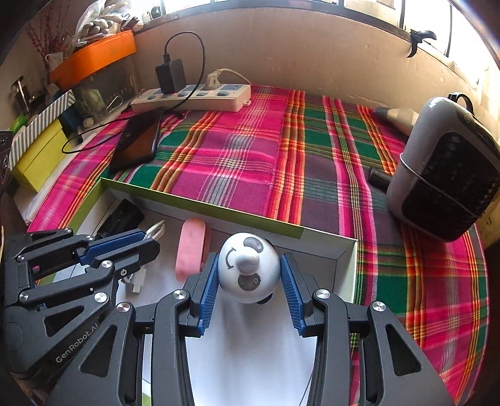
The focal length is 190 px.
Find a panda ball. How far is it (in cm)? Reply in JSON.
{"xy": [249, 261], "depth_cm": 10.3}
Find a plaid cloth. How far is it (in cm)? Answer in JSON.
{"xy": [294, 157], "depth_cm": 21.2}
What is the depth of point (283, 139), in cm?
23.5
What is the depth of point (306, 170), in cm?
20.0
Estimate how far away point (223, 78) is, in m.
0.364
